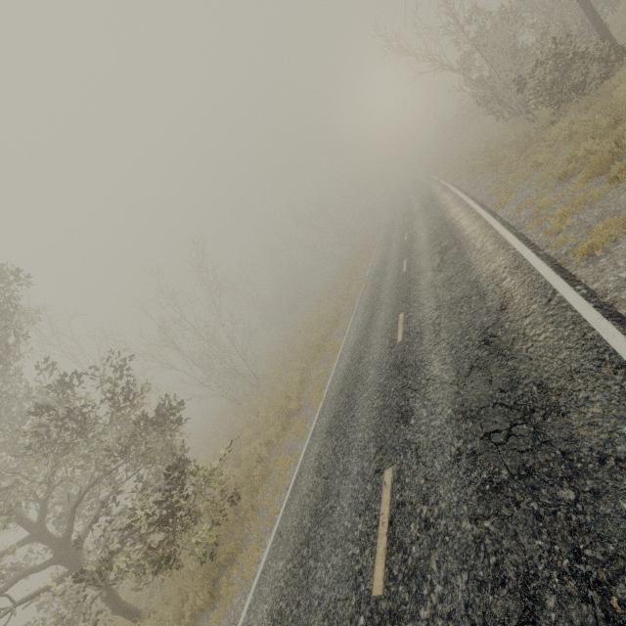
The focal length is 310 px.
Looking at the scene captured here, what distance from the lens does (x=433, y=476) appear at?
14.6ft

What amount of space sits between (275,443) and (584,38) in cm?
2289

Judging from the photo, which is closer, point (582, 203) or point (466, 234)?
point (582, 203)

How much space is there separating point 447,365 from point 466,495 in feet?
8.85

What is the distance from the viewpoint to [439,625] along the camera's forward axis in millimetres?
3080

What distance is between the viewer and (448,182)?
22.6 metres

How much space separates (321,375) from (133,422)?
7185 millimetres

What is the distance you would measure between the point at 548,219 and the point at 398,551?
768 centimetres

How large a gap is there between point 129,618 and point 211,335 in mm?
16748

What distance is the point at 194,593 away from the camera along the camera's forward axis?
800cm

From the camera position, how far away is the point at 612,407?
3.34m

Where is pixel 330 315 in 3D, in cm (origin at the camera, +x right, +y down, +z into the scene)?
(108, 15, 1970)

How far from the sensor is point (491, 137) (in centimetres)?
2102

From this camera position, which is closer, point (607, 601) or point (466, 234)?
point (607, 601)

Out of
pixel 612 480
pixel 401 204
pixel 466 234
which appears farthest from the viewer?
pixel 401 204

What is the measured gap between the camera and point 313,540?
220 inches

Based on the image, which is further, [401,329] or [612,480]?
[401,329]

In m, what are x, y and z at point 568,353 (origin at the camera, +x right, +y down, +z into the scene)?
(3.46, 0.55, 4.24)

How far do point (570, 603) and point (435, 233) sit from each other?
13.8 m

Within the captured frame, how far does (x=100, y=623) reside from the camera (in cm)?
1293

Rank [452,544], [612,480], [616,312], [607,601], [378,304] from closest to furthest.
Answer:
[607,601], [612,480], [452,544], [616,312], [378,304]

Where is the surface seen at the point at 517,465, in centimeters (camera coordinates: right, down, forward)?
(238, 177, 364)
